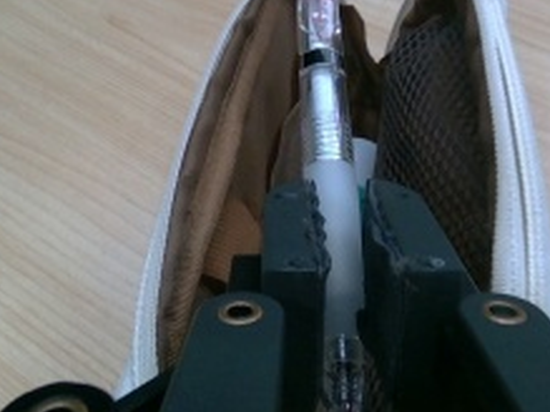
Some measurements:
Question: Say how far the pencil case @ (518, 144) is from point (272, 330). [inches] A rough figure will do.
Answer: 3 in

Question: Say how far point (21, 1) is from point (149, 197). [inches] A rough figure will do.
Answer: 8 in

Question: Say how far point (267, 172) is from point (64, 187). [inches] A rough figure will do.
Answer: 5 in

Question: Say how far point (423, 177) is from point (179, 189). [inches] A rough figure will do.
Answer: 3 in

